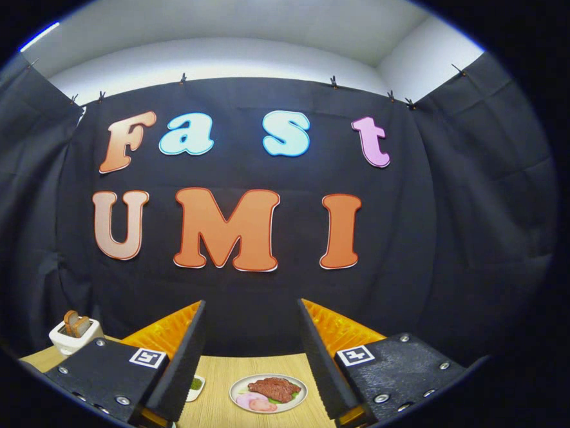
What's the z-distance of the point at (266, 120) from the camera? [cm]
about 76.0 centimetres
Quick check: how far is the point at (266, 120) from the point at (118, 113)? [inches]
about 29.1 inches
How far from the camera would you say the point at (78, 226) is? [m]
about 0.582 metres
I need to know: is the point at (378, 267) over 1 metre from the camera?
no
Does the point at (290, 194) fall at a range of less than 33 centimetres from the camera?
no
